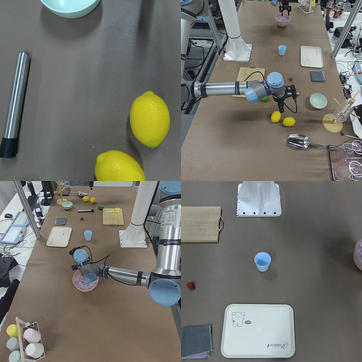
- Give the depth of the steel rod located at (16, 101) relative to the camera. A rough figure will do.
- Approx. 34 centimeters
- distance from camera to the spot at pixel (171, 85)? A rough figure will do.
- Approx. 33 centimeters
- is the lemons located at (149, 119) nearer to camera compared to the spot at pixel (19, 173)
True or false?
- True
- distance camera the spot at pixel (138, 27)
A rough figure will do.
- Approx. 36 centimeters
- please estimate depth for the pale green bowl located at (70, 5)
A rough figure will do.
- Approx. 38 centimeters
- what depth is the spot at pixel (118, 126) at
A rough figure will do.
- Approx. 33 centimeters
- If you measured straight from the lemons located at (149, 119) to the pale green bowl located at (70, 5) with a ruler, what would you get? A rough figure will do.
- Approx. 29 centimeters
